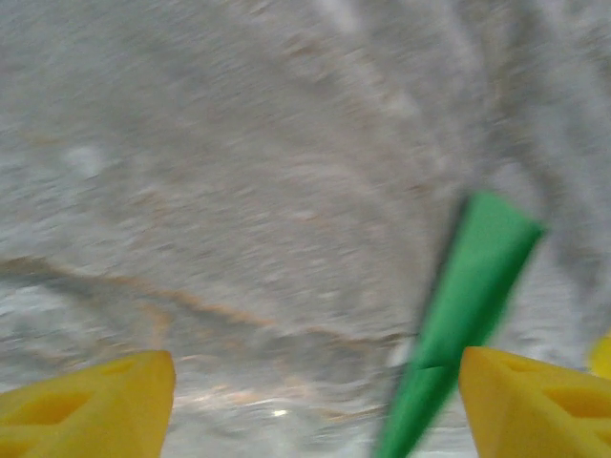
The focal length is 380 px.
Looking through the camera, the green paper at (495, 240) is about 22.7cm away.
Measured sideways from the fingers, the position of the green paper is 11.0cm to the right.
